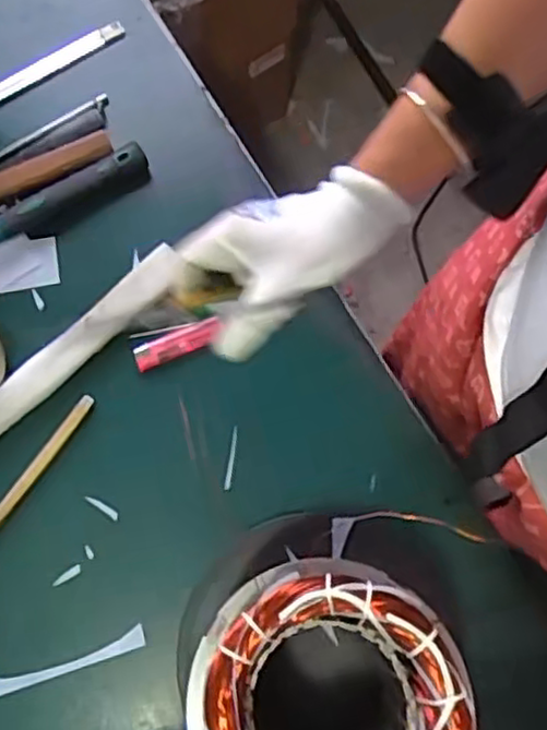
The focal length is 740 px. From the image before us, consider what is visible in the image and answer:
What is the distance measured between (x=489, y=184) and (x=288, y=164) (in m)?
1.114

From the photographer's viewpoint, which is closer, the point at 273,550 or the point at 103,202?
the point at 273,550

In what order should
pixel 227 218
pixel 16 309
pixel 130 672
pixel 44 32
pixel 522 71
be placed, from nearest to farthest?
pixel 522 71, pixel 227 218, pixel 130 672, pixel 16 309, pixel 44 32

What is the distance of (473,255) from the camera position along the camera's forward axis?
0.551m

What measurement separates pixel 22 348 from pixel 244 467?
0.207 meters

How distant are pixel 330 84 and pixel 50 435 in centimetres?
130.4

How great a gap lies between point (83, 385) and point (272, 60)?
38.02 inches

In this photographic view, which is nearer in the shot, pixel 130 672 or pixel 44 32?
pixel 130 672

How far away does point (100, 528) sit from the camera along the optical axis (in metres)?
0.571

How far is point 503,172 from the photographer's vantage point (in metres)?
0.443

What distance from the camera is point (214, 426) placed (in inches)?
23.43

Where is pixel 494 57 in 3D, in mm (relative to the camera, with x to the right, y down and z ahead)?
(116, -162, 387)

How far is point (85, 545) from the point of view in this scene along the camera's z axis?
56.5 centimetres

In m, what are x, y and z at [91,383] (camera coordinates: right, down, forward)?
(-0.147, 0.015, 0.586)

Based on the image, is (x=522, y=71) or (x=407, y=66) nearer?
(x=522, y=71)

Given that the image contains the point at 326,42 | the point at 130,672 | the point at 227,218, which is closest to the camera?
the point at 227,218

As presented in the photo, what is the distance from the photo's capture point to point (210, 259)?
44.1 cm

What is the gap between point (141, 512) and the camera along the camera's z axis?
22.71 inches

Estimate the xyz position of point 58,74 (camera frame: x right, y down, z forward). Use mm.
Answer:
(-206, -278, 678)

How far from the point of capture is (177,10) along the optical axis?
108.0 cm

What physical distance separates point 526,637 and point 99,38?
0.627m

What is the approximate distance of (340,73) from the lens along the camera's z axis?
164.7 centimetres

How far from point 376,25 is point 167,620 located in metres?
1.485
